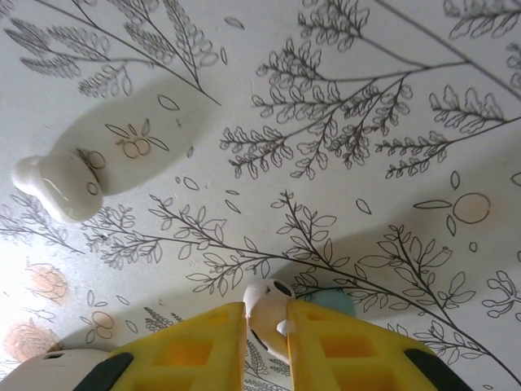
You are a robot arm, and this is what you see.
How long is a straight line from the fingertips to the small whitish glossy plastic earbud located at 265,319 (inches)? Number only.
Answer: 0.1
